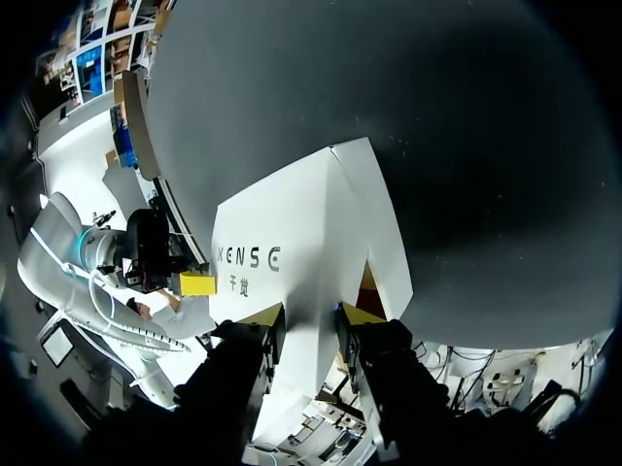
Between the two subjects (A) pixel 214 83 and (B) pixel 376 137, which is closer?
(B) pixel 376 137

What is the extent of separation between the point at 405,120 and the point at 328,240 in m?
0.087

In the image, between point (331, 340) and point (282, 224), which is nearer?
point (331, 340)

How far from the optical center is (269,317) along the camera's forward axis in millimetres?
94

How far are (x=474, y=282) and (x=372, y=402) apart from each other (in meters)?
0.128

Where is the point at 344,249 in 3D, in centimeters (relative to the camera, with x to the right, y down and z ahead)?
(1.7, 0.9, 11.4)

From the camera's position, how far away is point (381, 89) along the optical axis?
3.94 inches

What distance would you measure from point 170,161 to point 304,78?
517 mm

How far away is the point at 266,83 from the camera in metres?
0.148

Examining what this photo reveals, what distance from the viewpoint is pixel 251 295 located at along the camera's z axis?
16.1 centimetres

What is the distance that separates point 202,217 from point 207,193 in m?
0.115

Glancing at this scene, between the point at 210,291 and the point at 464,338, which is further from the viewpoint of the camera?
the point at 210,291

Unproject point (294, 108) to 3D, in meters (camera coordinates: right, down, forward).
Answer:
(-0.015, -0.104, 0.146)

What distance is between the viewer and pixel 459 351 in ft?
2.201

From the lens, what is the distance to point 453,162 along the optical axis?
0.096 meters

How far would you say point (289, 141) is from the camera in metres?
0.169

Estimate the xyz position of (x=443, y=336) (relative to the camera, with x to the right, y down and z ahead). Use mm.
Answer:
(133, 105, 159)

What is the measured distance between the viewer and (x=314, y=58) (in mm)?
111

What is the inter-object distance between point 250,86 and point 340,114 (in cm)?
10.9

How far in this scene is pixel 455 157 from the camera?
94mm

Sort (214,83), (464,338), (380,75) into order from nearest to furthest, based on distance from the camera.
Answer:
1. (380,75)
2. (464,338)
3. (214,83)

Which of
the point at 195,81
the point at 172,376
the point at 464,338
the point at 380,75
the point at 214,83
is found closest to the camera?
the point at 380,75

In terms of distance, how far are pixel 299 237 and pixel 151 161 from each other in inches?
71.21
